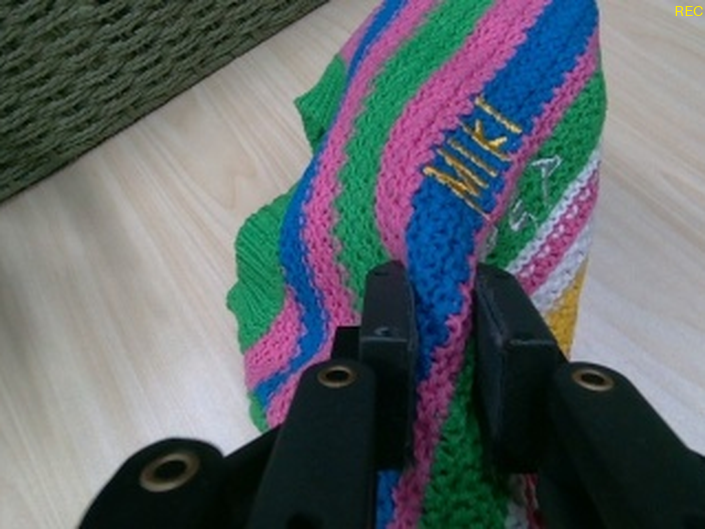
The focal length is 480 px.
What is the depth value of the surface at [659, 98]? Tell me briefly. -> Maybe 24.8 cm.
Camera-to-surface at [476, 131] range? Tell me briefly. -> The camera is 10.6 cm from the surface at [476, 131].
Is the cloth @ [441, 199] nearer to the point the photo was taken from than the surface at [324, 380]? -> no
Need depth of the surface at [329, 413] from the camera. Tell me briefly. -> The depth is 6.1 cm.
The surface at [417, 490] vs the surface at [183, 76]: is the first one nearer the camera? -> yes
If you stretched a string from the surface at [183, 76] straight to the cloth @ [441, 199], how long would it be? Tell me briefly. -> That's roughly 28.3 cm.
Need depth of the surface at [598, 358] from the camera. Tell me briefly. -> Close to 20.3 cm.
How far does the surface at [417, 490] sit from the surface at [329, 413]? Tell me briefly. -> Roughly 2.9 cm.
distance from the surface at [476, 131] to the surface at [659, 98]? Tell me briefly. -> Looks like 20.8 cm.
